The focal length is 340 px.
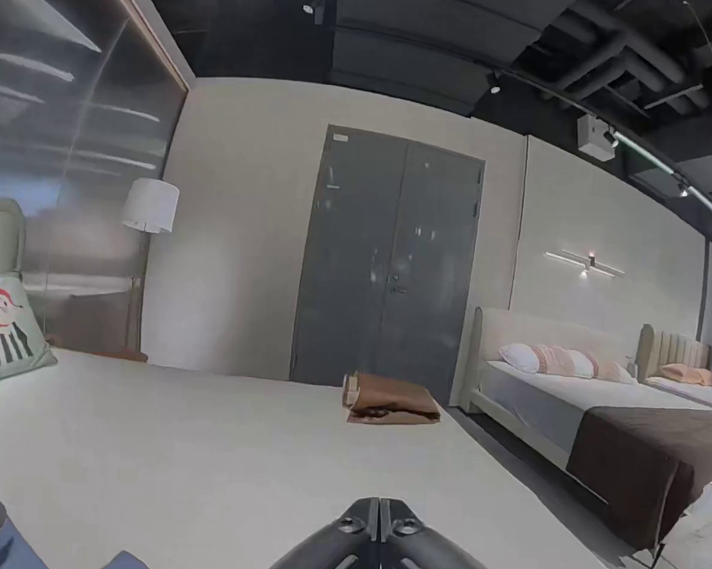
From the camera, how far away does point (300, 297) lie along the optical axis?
2.823m

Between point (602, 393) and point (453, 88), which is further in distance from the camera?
point (453, 88)

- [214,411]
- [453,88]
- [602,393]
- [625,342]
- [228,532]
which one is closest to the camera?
[228,532]

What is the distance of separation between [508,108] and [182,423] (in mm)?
3830

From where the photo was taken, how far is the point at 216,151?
278.6 cm

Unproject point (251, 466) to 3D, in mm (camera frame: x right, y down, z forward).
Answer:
(-205, 330, 555)

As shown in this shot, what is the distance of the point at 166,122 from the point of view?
2.583 metres

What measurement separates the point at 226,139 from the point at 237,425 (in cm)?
278.2

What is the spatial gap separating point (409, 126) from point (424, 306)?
5.498 ft

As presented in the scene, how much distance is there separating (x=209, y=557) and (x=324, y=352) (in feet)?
8.355

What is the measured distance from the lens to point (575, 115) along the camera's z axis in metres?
3.194

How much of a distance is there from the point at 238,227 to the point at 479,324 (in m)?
2.223

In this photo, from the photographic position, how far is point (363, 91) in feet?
9.620

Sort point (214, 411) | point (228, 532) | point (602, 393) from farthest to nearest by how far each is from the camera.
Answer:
point (602, 393) → point (214, 411) → point (228, 532)

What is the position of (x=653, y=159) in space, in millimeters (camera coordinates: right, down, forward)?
(2795, -1417, 2369)

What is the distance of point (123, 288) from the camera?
90.73 inches

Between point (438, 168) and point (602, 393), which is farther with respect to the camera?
point (438, 168)

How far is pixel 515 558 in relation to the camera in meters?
0.339

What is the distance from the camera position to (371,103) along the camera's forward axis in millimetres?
2938

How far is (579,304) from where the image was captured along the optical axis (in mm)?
3094

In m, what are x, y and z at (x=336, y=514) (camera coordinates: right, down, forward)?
(-0.038, 0.351, 0.442)

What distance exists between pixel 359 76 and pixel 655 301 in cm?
426.4

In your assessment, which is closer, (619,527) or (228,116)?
(619,527)
